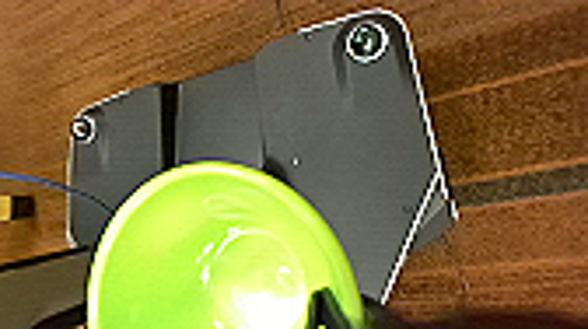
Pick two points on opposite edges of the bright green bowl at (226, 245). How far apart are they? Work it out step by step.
Physical size ≈ 10.4 cm
Opposite edges: (99, 245), (341, 245)
Size in pixels = 341 - 99 = 242 px
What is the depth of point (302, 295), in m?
0.151
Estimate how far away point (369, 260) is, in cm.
38.9
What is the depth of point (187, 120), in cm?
59.2
